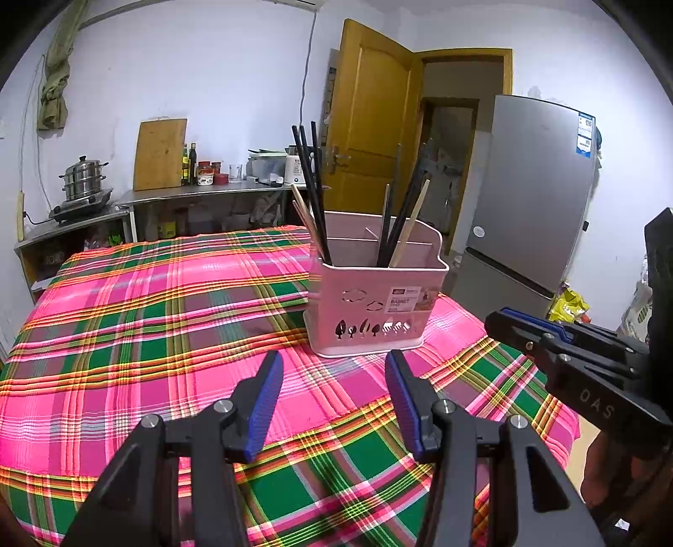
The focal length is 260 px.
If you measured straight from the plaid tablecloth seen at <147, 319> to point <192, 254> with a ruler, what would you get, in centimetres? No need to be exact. 23
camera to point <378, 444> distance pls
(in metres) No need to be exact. 0.19
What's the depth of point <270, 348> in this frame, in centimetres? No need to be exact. 28
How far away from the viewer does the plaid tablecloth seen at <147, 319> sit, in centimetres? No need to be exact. 28
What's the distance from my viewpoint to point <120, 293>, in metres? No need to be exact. 0.32
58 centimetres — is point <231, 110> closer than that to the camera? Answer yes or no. no
